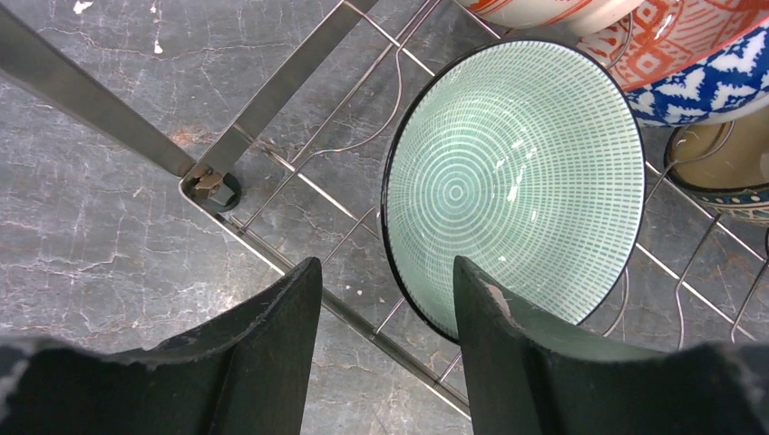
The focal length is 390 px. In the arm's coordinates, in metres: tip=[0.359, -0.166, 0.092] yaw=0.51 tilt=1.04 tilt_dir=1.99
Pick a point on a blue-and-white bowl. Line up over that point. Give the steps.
Blue-and-white bowl: at (716, 85)
Going straight down, the gripper lands at: (365, 271)
Offset right in the picture ≈ 0.118 m
Offset up in the picture ≈ 0.066 m
Picture right, in the arm's axes = (cos(yaw), sin(yaw)) = (cos(0.51), sin(0.51)) = (0.873, 0.488)
Picture up, in the arm's axes = (-sin(yaw), cos(yaw)) = (-0.488, 0.873)
Move = offset right × picture right + offset up × picture up = 0.118 × (0.873, 0.488) + 0.066 × (-0.488, 0.873) = (0.071, 0.115) m
New position = tip + move = (0.359, -0.166) + (0.071, 0.115) = (0.430, -0.051) m
Length of the move = √(0.071² + 0.115²) = 0.135 m
Already lined up (within 0.02 m)? 0.135 ≥ 0.02, so no
